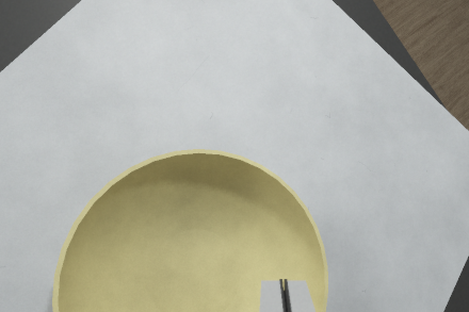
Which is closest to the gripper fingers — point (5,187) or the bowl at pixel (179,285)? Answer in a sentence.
Of point (5,187) and the bowl, the manipulator's fingertips sit nearer to the bowl.
